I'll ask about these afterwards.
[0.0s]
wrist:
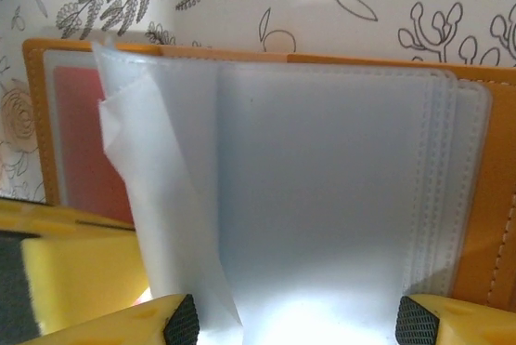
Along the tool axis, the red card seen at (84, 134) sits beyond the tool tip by 4.7 cm.
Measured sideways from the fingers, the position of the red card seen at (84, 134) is 7.3 cm left.
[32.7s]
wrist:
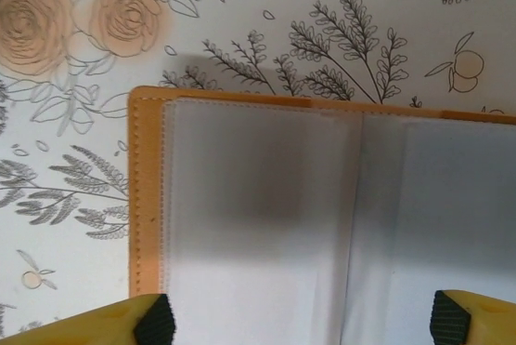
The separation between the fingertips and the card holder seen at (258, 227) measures 3.6 cm.
